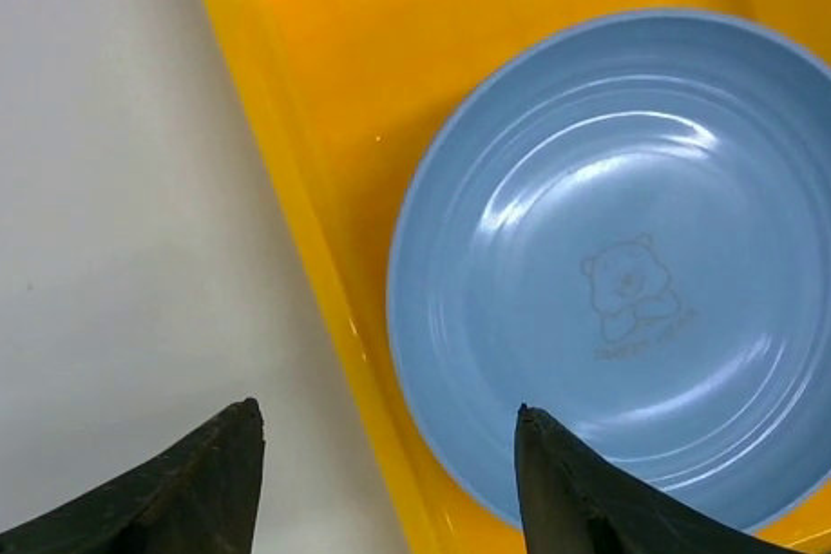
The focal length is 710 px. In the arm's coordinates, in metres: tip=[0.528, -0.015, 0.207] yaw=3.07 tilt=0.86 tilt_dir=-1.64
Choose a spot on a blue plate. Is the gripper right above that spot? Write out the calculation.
Blue plate: pixel (654, 263)
Going straight down, the gripper lands at: (406, 384)
Offset right in the image ~ 0.098 m
Offset up in the image ~ 0.044 m
Image right, in the arm's axes = (cos(yaw), sin(yaw)) = (cos(3.07), sin(3.07)) = (-0.997, 0.072)
Image up, in the arm's axes = (-sin(yaw), cos(yaw)) = (-0.072, -0.997)
Move = offset right * image right + offset up * image up = 0.098 * (-0.997, 0.072) + 0.044 * (-0.072, -0.997) = (-0.101, -0.037) m
Goal = tip + move = (0.528, -0.015) + (-0.101, -0.037) = (0.427, -0.052) m
Length of the move = sqrt((-0.101)**2 + (-0.037)**2) = 0.108 m
Lined up (within 0.02 m)? 0.108 >= 0.02, so no
